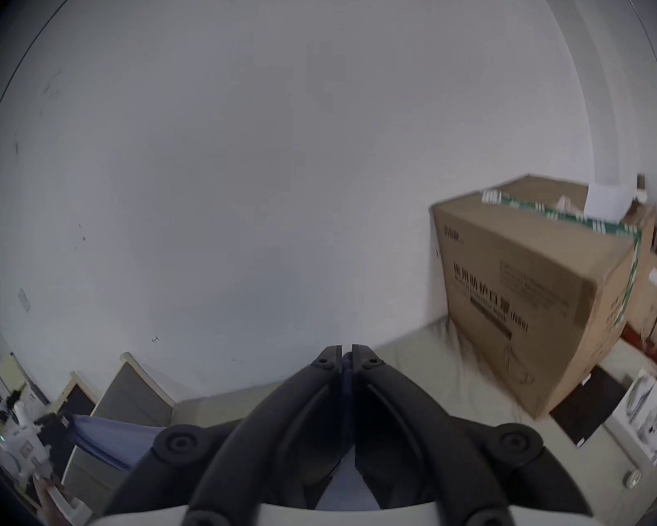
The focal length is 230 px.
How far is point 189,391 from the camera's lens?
954 millimetres

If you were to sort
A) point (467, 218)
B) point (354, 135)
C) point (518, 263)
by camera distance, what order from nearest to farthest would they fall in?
point (518, 263)
point (467, 218)
point (354, 135)

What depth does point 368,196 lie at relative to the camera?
71.6cm

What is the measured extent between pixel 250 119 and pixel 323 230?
421mm

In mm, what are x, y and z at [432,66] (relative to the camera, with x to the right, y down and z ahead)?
(337, -661, 547)

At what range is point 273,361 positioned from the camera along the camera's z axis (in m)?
0.92

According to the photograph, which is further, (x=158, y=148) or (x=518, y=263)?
(x=158, y=148)

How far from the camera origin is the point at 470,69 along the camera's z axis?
542 millimetres

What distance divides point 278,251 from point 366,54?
70.6cm

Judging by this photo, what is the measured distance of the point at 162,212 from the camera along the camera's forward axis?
2.166 feet

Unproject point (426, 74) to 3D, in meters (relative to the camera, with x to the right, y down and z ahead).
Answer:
(0.314, -0.626, 0.560)

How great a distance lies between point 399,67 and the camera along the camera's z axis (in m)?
0.55

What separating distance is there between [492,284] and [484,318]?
155 mm

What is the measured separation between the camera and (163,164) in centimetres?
60.3

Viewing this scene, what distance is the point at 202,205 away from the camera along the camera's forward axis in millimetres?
671

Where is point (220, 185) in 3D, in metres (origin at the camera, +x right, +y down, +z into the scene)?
(-0.339, -0.236, 0.657)

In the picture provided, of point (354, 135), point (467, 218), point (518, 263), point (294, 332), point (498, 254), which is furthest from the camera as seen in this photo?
point (294, 332)

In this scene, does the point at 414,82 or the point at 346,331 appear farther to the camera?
the point at 346,331

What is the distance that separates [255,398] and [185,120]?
109.5 cm

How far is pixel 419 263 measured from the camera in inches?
32.39

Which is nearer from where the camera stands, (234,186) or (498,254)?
(498,254)

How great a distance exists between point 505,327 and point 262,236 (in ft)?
2.55

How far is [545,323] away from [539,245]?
0.17 m
